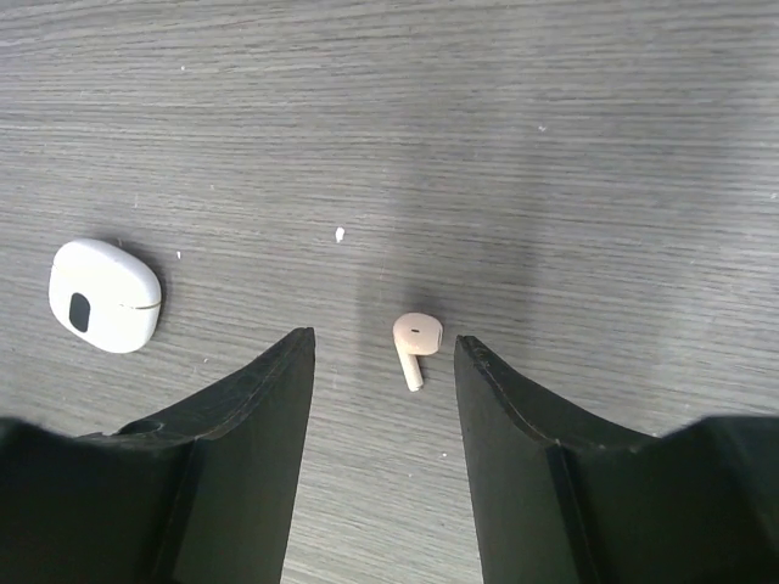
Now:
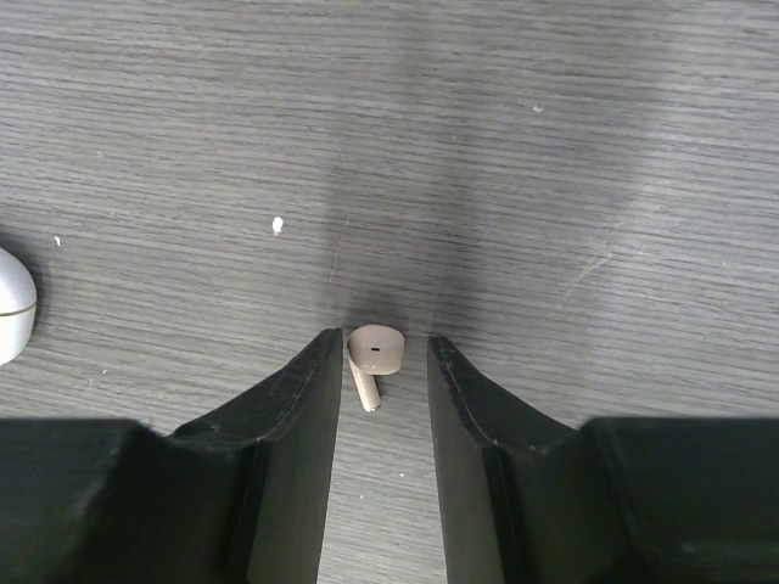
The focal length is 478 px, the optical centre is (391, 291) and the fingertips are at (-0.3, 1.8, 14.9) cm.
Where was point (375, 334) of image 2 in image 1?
[415, 319]
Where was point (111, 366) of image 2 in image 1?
[210, 356]
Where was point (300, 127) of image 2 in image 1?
[356, 156]
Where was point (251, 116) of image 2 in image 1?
[320, 150]
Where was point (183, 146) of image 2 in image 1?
[271, 177]
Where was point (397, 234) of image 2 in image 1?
[435, 237]
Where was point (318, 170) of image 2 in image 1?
[370, 189]
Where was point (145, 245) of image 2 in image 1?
[241, 255]
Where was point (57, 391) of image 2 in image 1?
[170, 377]
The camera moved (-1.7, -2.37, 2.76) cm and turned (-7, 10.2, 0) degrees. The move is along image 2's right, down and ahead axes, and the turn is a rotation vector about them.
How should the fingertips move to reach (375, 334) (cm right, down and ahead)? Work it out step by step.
Same point in image 1: (415, 319)
Lens distortion: small
Corrected for the turn = (415, 319) rotated by (7, -10.2, 0) degrees = (329, 260)
Shift in y = 260 − 334 = -74 px
Pixels from centre = 260 − 291 = -31 px
Depth = (focal length × move down − pixels from centre × move ahead) / shift = (478 × (-2.37) − (-31) × 2.76) / (-74) = (-1132.86 − (-85.56)) / (-74) = -1047.3 / (-74) = 14.2 cm
Right of the camera = (x − centre x) × depth / focal length = (375 − 391) × 14.2 / 478 = -0.5 cm
Down from the camera = (y − centre y) × depth / focal length = (334 − 291) × 14.2 / 478 = 1.3 cm
From the fingertips = (right, down, depth) − fingertips = (-0.5, 1.3, 14.2) − (-0.3, 1.8, 14.9) = (-0.2, -0.5, -0.7) cm
If I closed now, would that point be between the fingertips? yes
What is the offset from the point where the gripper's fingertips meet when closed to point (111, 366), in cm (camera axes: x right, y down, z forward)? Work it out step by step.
Same point in image 1: (210, 356)
Lens distortion: small
Corrected for the turn = (210, 356) rotated by (7, -10.2, 0) degrees = (107, 300)
Shift in y = 300 − 366 = -66 px
Pixels from centre = 300 − 291 = 9 px
Depth = (focal length × move down − pixels from centre × move ahead) / shift = (478 × (-2.37) − 9 × 2.76) / (-66) = (-1132.86 − 24.84) / (-66) = -1157.7 / (-66) = 17.5 cm
Right of the camera = (x − centre x) × depth / focal length = (111 − 391) × 17.5 / 478 = -10.3 cm
Down from the camera = (y − centre y) × depth / focal length = (366 − 291) × 17.5 / 478 = 2.7 cm
From the fingertips = (right, down, depth) − fingertips = (-10.3, 2.7, 17.5) − (-0.3, 1.8, 14.9) = (-10.0, 0.9, 2.6) cm
If I closed now, would that point be between the fingertips? no
